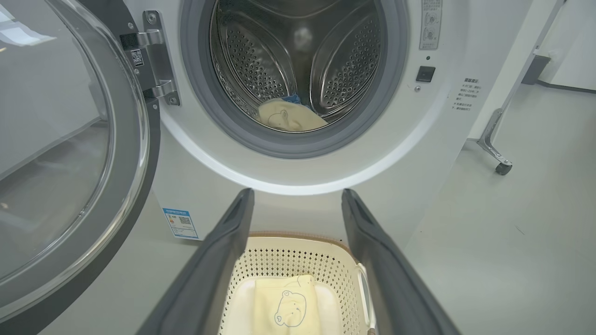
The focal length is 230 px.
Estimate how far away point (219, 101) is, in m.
0.39
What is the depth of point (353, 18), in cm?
36.0
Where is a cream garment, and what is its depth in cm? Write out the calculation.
Position in the image: (286, 307)
Edges: (254, 304), (317, 304)
Span in pixels = 317 - 254 = 63 px
Real span ≈ 12.7 cm
Depth = focal length · real span / span in pixels = 230 · 12.7 / 63 = 46.4 cm
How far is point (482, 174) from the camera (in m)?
0.91
